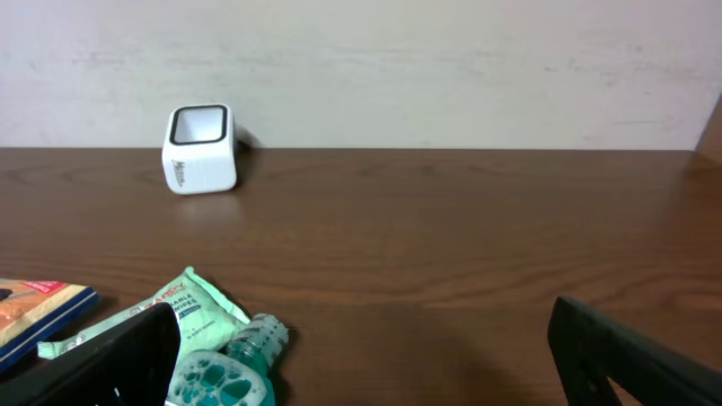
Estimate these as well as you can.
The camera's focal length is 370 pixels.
Question: Distance the end effector must still advance to draw even with the snack bag seen at (41,303)? Roughly is fine.
Answer: 14 centimetres

Question: On which side, left or right, of the fingers is the snack bag seen at (41,303)?
Answer: left

